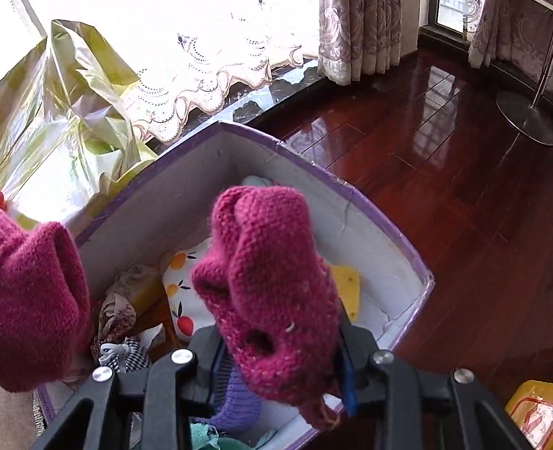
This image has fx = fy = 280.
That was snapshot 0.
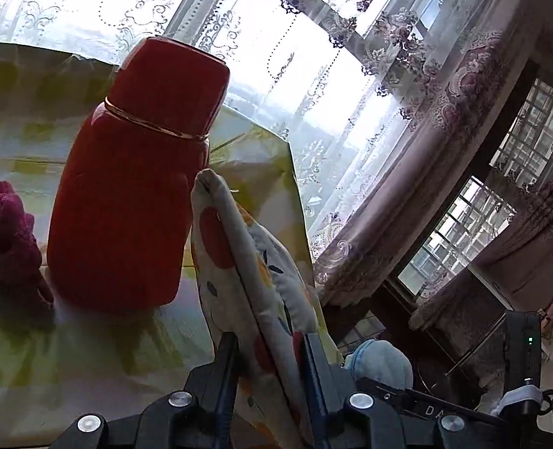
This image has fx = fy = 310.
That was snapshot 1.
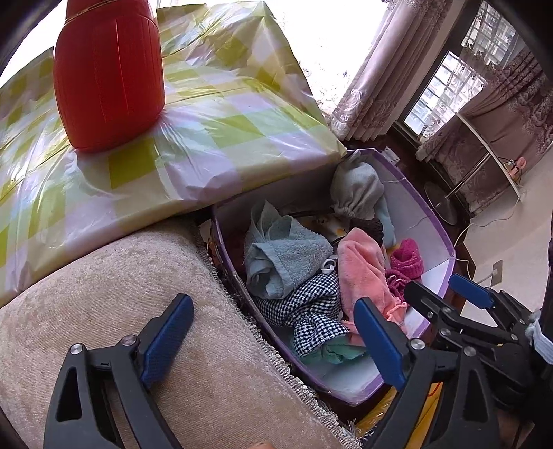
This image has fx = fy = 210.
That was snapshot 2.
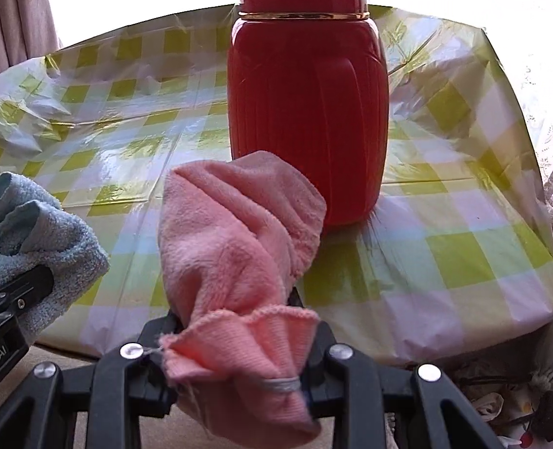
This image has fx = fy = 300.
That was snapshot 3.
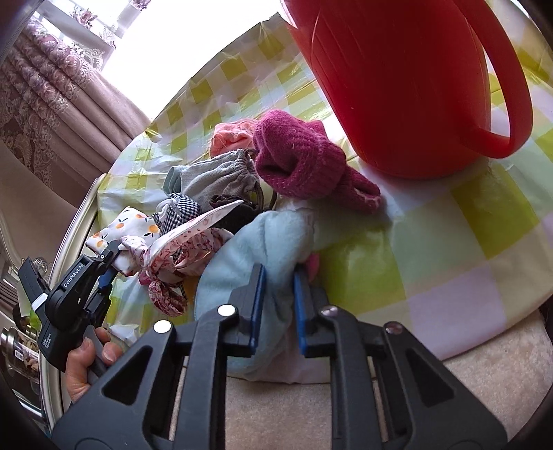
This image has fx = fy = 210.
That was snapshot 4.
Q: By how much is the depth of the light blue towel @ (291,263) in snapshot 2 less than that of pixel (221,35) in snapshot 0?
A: 57.6cm
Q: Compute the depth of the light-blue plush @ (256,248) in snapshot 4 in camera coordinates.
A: 11.7cm
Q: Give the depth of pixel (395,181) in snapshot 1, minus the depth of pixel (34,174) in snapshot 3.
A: 84.6cm
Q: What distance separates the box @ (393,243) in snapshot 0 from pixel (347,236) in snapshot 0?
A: 5.5cm
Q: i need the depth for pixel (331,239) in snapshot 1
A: 141.3cm
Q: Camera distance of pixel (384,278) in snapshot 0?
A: 20.8cm
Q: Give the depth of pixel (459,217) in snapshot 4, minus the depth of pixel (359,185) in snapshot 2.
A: -18.3cm
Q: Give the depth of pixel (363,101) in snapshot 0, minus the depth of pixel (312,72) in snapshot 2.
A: 27.5cm
